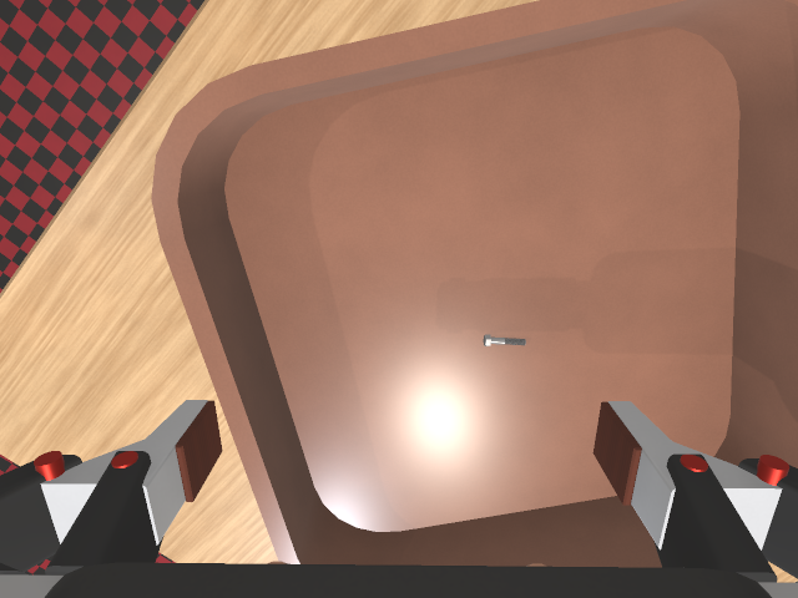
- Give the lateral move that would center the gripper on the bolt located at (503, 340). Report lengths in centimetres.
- 4.1 cm right
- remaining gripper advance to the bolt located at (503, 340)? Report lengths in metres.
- 0.081 m
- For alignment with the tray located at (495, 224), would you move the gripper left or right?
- right
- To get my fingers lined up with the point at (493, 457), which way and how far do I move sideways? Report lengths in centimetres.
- 4.1 cm right
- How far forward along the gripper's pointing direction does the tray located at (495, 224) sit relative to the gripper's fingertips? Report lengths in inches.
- 3.4 in
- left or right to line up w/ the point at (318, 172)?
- left
